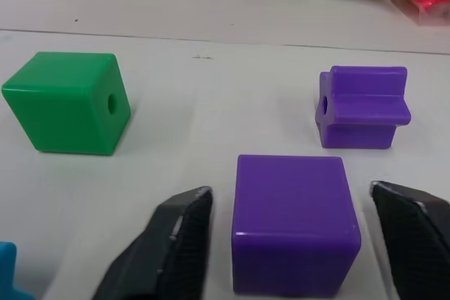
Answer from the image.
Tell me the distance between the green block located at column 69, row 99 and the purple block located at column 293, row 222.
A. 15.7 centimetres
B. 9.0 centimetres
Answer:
B
